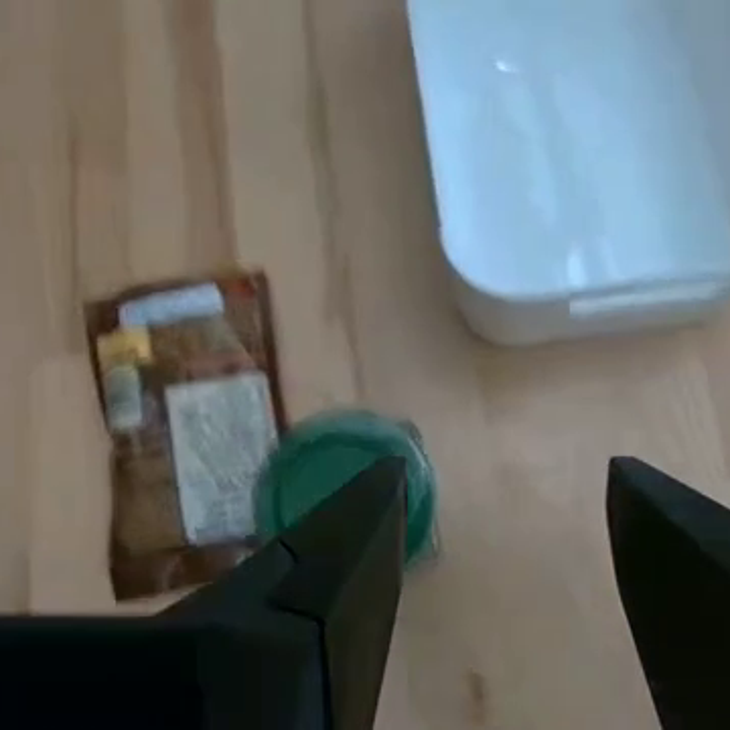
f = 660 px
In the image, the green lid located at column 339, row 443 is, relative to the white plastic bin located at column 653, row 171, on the left.
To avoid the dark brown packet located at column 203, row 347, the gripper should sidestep right.
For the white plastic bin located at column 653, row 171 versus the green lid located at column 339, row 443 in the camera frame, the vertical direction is up.
